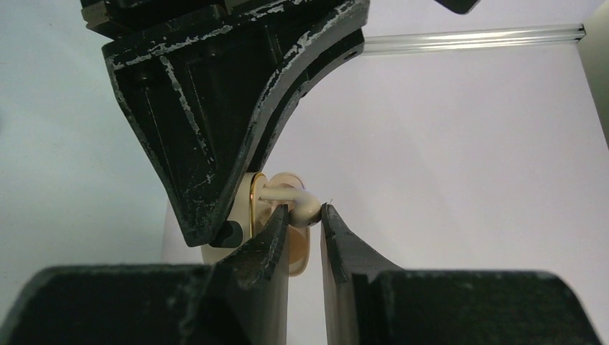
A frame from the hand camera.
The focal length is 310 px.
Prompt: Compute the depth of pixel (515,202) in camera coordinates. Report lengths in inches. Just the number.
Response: 24.2

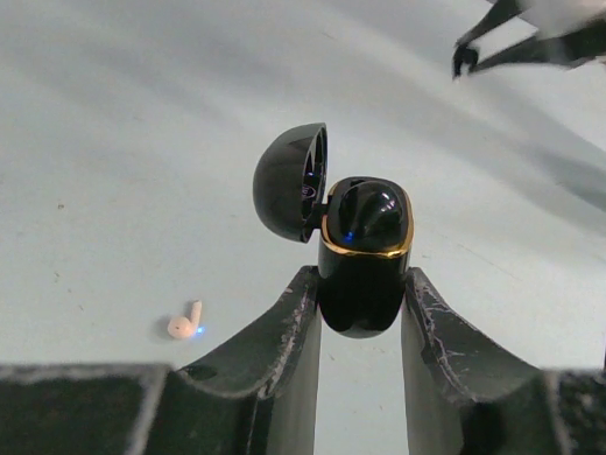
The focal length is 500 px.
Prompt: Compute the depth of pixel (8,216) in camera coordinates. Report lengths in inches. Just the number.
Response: 15.6

